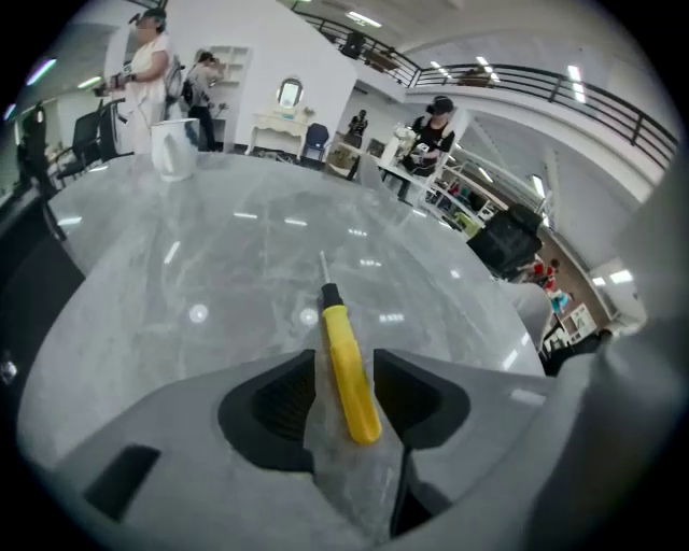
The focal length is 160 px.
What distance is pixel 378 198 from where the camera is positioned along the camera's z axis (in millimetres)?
416

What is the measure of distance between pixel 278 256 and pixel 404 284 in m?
0.158

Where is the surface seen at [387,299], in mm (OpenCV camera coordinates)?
(47, 31, 178)

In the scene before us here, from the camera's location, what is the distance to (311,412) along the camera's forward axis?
99mm

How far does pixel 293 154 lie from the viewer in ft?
8.998

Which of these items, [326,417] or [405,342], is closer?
[326,417]

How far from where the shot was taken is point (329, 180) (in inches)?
14.78

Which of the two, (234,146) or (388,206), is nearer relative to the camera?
(388,206)

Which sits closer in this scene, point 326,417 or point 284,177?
point 326,417

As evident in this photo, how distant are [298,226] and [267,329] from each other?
142 mm

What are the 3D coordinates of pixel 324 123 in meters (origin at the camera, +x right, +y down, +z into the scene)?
(-0.397, -2.853, 2.447)

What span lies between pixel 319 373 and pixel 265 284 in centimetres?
8.6

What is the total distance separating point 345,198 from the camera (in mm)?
329

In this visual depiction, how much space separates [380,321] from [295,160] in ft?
10.786

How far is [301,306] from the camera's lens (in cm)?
13.6

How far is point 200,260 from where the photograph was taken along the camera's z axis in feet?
0.401

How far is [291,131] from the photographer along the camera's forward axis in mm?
2200

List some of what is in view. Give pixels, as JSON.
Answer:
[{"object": "yellow handle", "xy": [348, 362]}]
